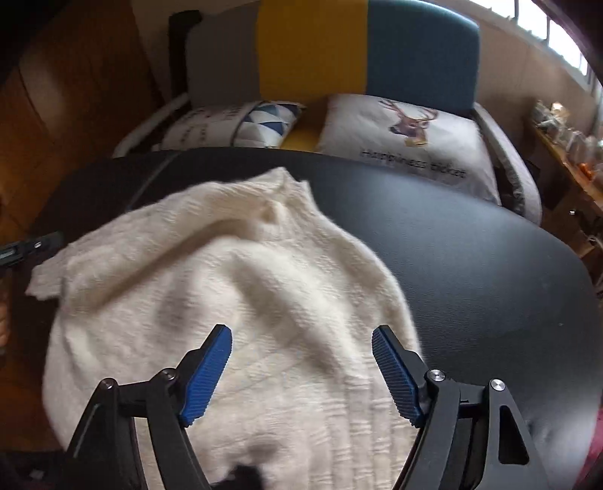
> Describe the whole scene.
A cream knitted garment is spread on a black, leather-like surface, with two black gripper fingers with blue pads in front of it. Behind is a seat with a gray, yellow and teal backrest and two printed cushions. A window is at the top right, above a wooden shelf holding small items.
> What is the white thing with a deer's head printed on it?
A pillow
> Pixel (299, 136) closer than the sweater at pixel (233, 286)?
nope
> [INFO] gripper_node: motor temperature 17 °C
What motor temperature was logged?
17 °C
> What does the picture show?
A cream knitted garment lies on a black padded surface between two gripper fingers, with a colorful sofa chair behind it.
